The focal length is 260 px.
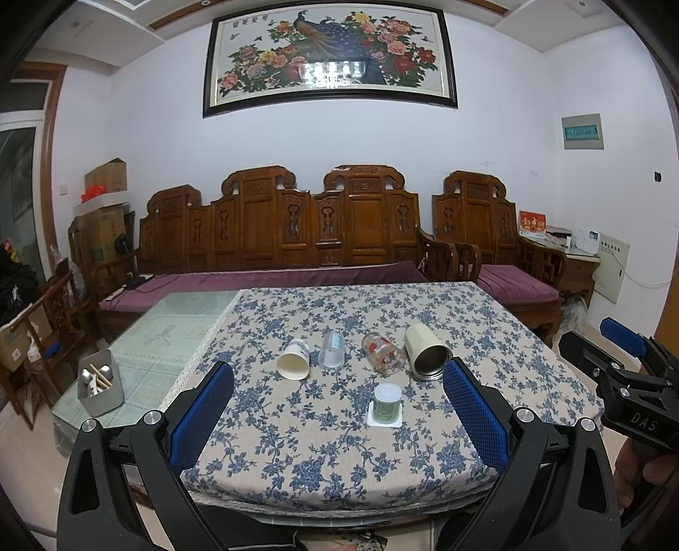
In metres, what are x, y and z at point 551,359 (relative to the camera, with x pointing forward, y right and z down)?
(0.511, 0.572, 0.193)

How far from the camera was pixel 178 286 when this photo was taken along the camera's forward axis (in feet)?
4.571

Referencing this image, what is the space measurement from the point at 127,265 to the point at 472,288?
2224mm

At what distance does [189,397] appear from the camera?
0.260 feet

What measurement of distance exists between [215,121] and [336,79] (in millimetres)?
900

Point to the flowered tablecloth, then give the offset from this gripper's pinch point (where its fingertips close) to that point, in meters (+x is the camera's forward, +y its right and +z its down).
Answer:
(340, 445), offset (0.247, 0.002, 0.227)

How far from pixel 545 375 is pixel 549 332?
3.635ft

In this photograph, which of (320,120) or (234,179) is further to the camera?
(234,179)

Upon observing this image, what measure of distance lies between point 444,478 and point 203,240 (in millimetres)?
1872

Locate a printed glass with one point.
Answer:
[382, 353]

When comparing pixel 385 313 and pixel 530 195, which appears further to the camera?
pixel 530 195

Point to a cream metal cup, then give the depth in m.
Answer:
(425, 351), 0.531 m

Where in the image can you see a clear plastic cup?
[332,350]

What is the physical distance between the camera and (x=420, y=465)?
0.327m

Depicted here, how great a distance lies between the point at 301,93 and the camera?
4.541ft

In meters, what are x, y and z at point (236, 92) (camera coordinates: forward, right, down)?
(1.346, -0.725, -1.382)

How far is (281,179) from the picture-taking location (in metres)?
1.589

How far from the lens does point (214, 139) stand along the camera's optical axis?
1.486 metres

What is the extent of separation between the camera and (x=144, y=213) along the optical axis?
1.644 metres

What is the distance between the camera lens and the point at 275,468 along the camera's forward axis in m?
0.331

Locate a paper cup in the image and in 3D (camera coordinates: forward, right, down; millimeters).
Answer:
(294, 359), at (530, -94, 151)

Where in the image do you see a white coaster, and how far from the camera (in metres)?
(385, 425), 0.414 metres
